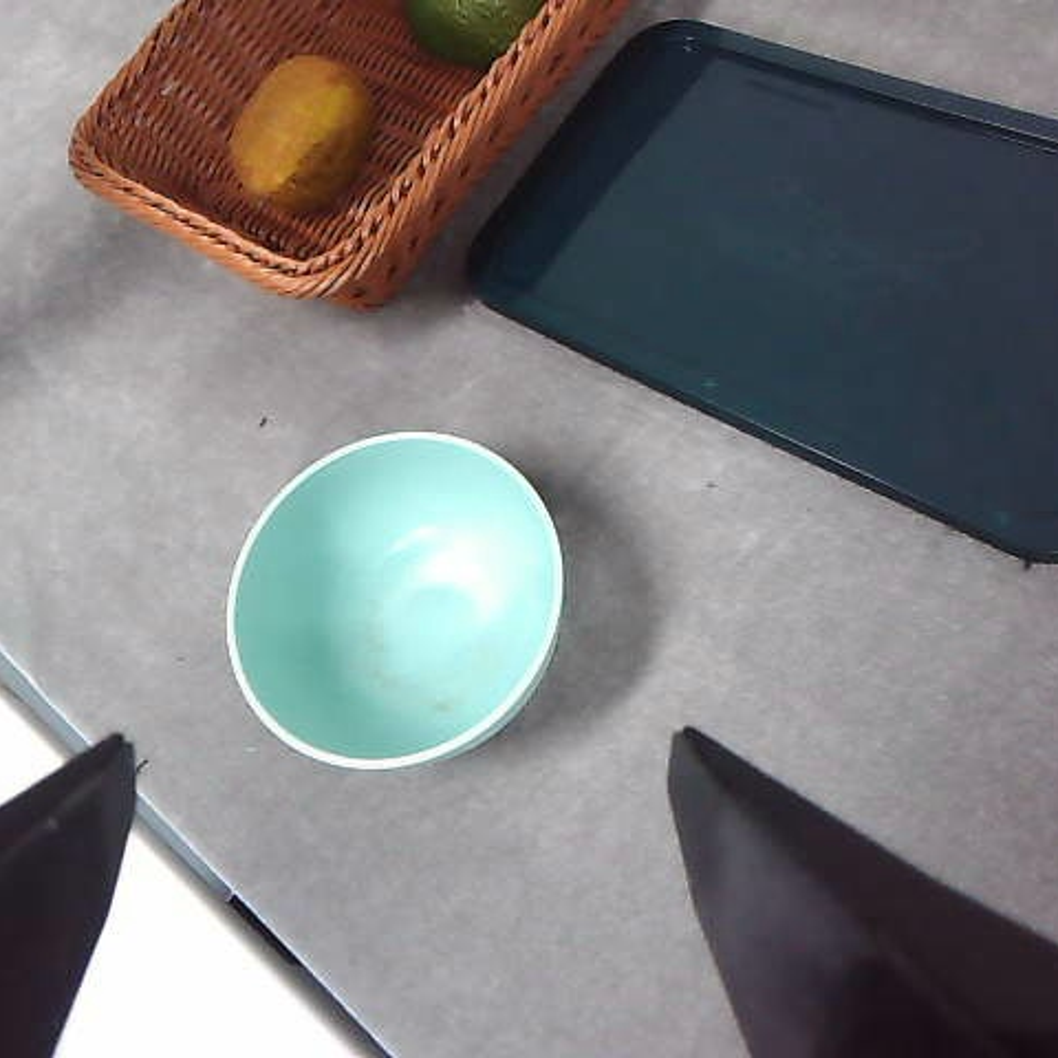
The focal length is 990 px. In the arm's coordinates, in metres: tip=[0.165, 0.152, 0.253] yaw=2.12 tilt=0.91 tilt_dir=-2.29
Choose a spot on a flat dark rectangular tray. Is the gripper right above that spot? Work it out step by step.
Flat dark rectangular tray: pixel (825, 285)
Spot straight below the gripper: (661, 944)
Error right in the picture ≈ 0.091 m
Error up in the picture ≈ 0.231 m
Picture right, in the arm's axes = (cos(yaw), sin(yaw)) = (cos(2.12), sin(2.12)) = (-0.522, 0.853)
Picture up, in the arm's axes = (-sin(yaw), cos(yaw)) = (-0.853, -0.522)
Move = error right × picture right + error up × picture up = 0.091 × (-0.522, 0.853) + 0.231 × (-0.853, -0.522) = (-0.245, -0.043) m
Target = tip + move = (0.165, 0.152) + (-0.245, -0.043) = (-0.080, 0.109) m
Distance to move = √((-0.245)² + (-0.043)²) = 0.249 m
Lined up (within 0.02 m)? 0.249 ≥ 0.02, so no
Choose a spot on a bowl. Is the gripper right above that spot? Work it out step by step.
Bowl: pixel (397, 596)
Spot straight below the gripper: (661, 944)
Error right in the picture ≈ -0.085 m
Error up in the picture ≈ 0.127 m
Picture right, in the arm's axes = (cos(yaw), sin(yaw)) = (cos(2.12), sin(2.12)) = (-0.522, 0.853)
Picture up, in the arm's axes = (-sin(yaw), cos(yaw)) = (-0.853, -0.522)
Move = error right × picture right + error up × picture up = -0.085 × (-0.522, 0.853) + 0.127 × (-0.853, -0.522) = (-0.064, -0.139) m
Target = tip + move = (0.165, 0.152) + (-0.064, -0.139) = (0.101, 0.013) m
Distance to move = √((-0.064)² + (-0.139)²) = 0.153 m
Lined up (within 0.02 m)? 0.153 ≥ 0.02, so no
